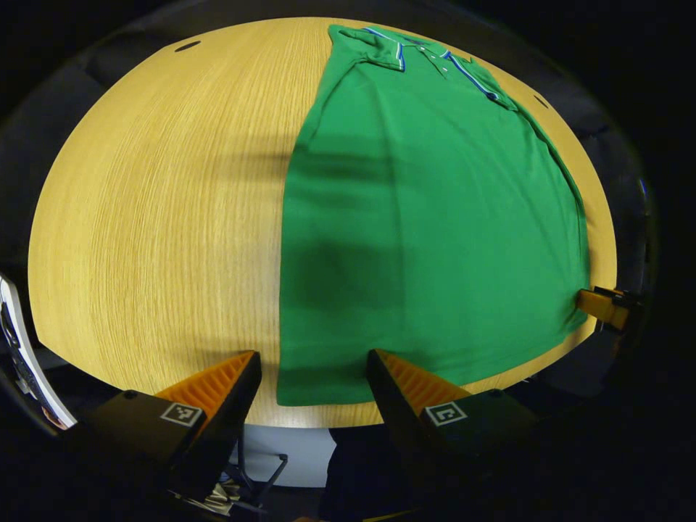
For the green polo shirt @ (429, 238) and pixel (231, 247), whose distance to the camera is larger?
The green polo shirt @ (429, 238)
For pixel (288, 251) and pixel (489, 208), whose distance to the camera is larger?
Pixel (489, 208)
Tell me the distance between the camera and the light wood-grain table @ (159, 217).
~121 millimeters
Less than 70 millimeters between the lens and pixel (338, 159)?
No
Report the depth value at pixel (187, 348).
~119 millimeters
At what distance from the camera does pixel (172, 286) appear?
~120 millimeters
